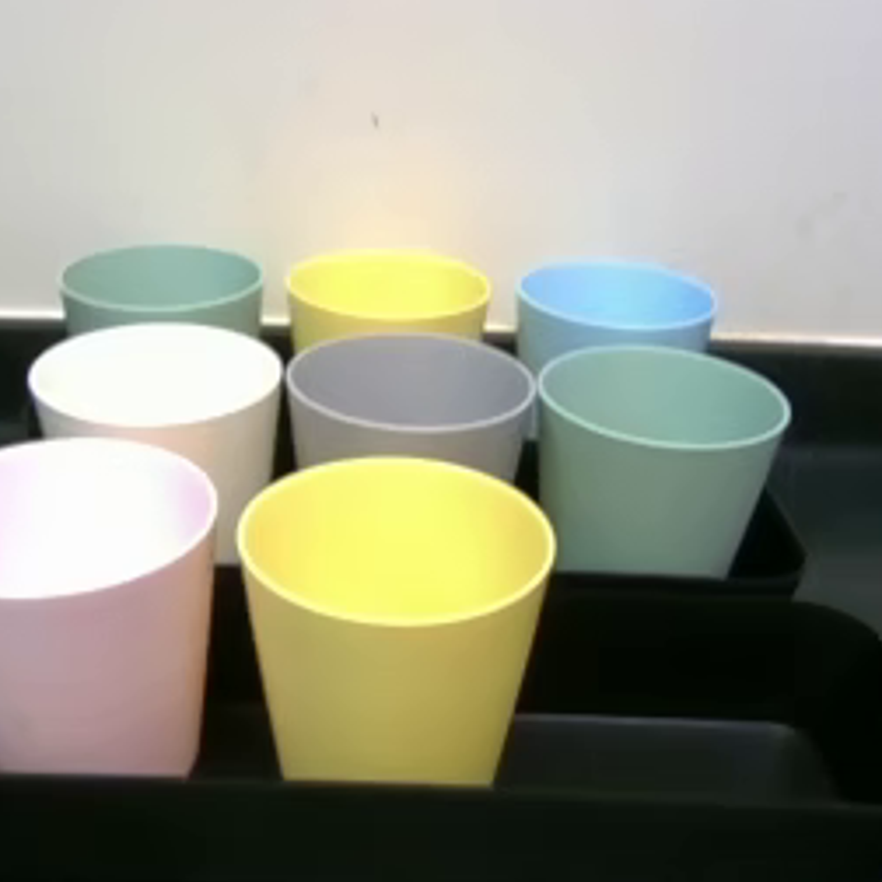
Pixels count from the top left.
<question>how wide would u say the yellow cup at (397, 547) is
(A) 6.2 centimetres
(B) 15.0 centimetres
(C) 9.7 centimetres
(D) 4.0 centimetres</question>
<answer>(A)</answer>
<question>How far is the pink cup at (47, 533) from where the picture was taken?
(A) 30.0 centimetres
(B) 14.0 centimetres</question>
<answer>(A)</answer>
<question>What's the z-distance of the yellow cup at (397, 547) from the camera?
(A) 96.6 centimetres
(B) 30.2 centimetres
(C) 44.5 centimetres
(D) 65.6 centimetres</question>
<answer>(B)</answer>
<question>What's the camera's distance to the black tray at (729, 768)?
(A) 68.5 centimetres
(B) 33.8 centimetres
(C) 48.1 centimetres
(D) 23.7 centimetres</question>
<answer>(B)</answer>
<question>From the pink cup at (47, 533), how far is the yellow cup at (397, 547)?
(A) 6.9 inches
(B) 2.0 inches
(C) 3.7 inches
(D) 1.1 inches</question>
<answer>(C)</answer>
